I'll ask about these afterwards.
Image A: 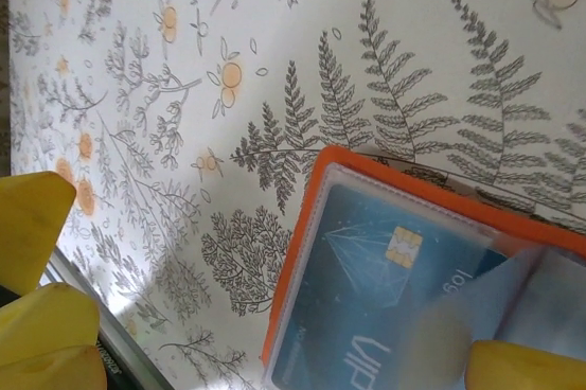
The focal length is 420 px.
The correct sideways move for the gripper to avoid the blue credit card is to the left.
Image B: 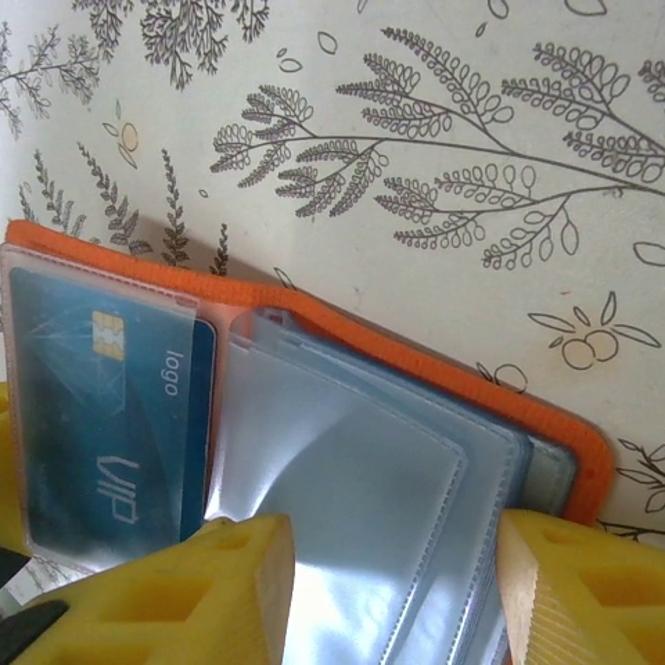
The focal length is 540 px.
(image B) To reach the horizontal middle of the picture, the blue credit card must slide right.
